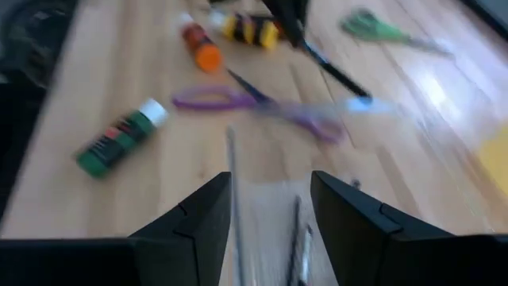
Query: which side of the image does the green paint bottle at <125, 134> need to move toward to line up with the gripper?
Result: right
Query: Versus the green paint bottle at <125, 134>, is the yellow paint bottle at <248, 30> further right or further left in the image?
Result: right
Query: Which direction in the image, down or up, should the yellow paint bottle at <248, 30> be moved toward the green paint bottle at <125, 134>?
Result: down
